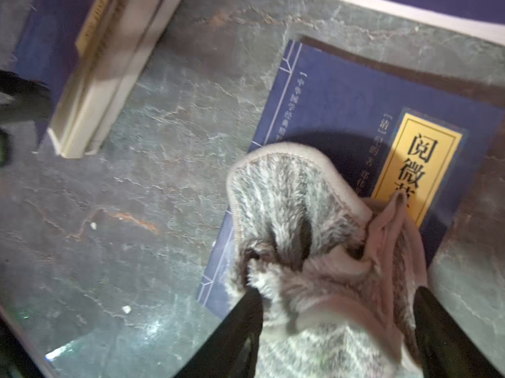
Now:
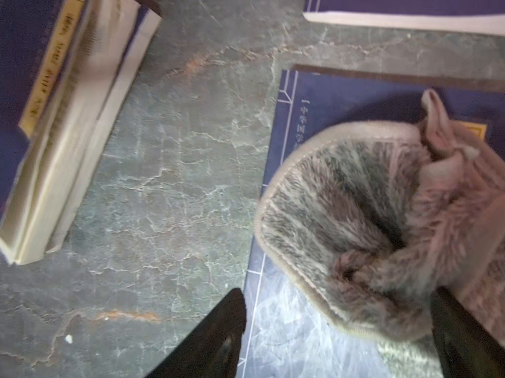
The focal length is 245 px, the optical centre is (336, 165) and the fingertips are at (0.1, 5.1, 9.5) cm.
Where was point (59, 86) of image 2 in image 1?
[106, 16]
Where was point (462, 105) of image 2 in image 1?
[448, 111]
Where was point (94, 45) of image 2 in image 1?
out of view
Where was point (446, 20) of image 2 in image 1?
[453, 21]
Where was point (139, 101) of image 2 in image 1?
[170, 42]
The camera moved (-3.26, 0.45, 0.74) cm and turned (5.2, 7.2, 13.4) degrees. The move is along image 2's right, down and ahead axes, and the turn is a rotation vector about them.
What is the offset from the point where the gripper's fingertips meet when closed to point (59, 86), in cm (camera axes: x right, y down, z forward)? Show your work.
In image 1: (106, 16)
Lens distortion: small
Corrected for the turn = (106, 16) rotated by (-5.2, -7.2, -13.4) degrees = (22, 91)
Parallax in x = 22 − 59 = -37 px
Pixels from centre = 22 − 336 = -314 px
Depth = (focal length × move right − pixels from centre × move ahead) ÷ parallax = (245 × (-3.26) − (-314) × 0.74) ÷ (-37) = (-798.7 − (-232.36)) ÷ (-37) = -566.34 ÷ (-37) = 15.3 cm
Right of the camera ≈ -17.4 cm
Down from the camera ≈ -4.6 cm
Offset = (right, down, depth) − fingertips = (-17.4, -4.6, 15.3) − (0.1, 5.1, 9.5) = (-17.5, -9.7, 5.8) cm
Between the fingers? no
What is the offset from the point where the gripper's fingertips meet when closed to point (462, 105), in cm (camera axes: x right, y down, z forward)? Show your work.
In image 1: (448, 111)
Lens distortion: small
Corrected for the turn = (448, 111) rotated by (-5.2, -7.2, -13.4) degrees = (399, 116)
Parallax in x = 399 − 462 = -63 px
Pixels from centre = 399 − 336 = 63 px
Depth = (focal length × move right − pixels from centre × move ahead) ÷ parallax = (245 × (-3.26) − 63 × 0.74) ÷ (-63) = (-798.7 − 46.62) ÷ (-63) = -845.32 ÷ (-63) = 13.4 cm
Right of the camera ≈ 6.9 cm
Down from the camera ≈ -3.1 cm
Offset = (right, down, depth) − fingertips = (6.9, -3.1, 13.4) − (0.1, 5.1, 9.5) = (6.8, -8.2, 3.9) cm
Between the fingers? no
